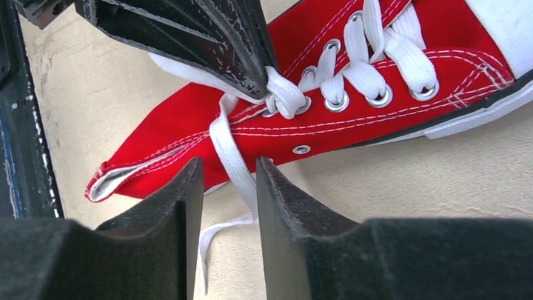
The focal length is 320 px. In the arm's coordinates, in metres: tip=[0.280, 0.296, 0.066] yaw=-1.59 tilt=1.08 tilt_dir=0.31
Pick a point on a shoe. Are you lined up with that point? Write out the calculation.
Shoe: pixel (406, 44)
Spot straight below the gripper: (229, 162)
Offset right in the image ~ 0.075 m
Offset up in the image ~ 0.045 m
Image right, in the arm's axes = (cos(yaw), sin(yaw)) = (cos(-1.59), sin(-1.59)) = (-0.019, -1.000)
Image up, in the arm's axes = (-sin(yaw), cos(yaw)) = (1.000, -0.019)
Move = offset right * image right + offset up * image up = 0.075 * (-0.019, -1.000) + 0.045 * (1.000, -0.019) = (0.044, -0.076) m
Target = tip + move = (0.280, 0.296) + (0.044, -0.076) = (0.324, 0.220) m
Length of the move = sqrt(0.044**2 + (-0.076)**2) = 0.088 m
Lined up (within 0.02 m)? 0.088 >= 0.02, so no
